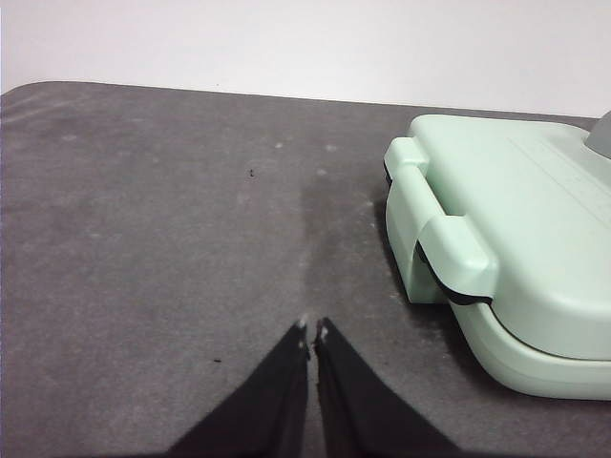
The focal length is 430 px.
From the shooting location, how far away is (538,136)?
0.359 metres

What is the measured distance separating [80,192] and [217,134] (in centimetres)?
19.0

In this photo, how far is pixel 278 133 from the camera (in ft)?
1.837

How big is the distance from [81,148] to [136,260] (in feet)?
0.726

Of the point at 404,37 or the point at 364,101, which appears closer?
the point at 404,37

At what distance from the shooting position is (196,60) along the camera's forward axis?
0.655 m

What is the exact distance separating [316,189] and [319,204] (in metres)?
0.031

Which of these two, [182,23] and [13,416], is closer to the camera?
[13,416]

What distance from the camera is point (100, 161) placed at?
0.450m

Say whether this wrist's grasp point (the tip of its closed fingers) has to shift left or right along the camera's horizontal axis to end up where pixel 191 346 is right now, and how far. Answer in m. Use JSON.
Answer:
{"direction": "left", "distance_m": 0.074}

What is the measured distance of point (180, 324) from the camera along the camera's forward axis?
0.276 m

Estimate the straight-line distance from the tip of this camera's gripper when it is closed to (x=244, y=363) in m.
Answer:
0.147

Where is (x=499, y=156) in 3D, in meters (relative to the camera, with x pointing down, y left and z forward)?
(-0.053, -0.137, 0.319)

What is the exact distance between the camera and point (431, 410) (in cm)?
24.0

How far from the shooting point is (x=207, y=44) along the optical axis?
2.113ft

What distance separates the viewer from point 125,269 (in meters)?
0.315

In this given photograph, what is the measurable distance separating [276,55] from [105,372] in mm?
543

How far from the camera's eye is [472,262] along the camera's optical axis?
8.76 inches

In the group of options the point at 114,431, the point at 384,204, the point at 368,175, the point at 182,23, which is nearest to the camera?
the point at 114,431

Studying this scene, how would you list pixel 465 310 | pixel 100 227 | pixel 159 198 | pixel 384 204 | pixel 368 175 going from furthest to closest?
1. pixel 368 175
2. pixel 384 204
3. pixel 159 198
4. pixel 100 227
5. pixel 465 310

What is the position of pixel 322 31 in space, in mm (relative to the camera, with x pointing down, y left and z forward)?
(-294, -14, 646)

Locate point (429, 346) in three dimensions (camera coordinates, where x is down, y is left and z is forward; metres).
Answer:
(0.075, -0.074, 0.278)

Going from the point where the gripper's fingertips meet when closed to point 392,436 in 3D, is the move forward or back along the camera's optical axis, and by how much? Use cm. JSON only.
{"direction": "back", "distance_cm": 5.4}

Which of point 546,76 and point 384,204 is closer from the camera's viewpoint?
point 384,204

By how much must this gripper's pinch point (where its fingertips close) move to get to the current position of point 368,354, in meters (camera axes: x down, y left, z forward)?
(0.048, -0.033, 0.146)

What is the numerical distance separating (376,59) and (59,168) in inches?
18.53

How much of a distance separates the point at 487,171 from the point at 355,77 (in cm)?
44.1
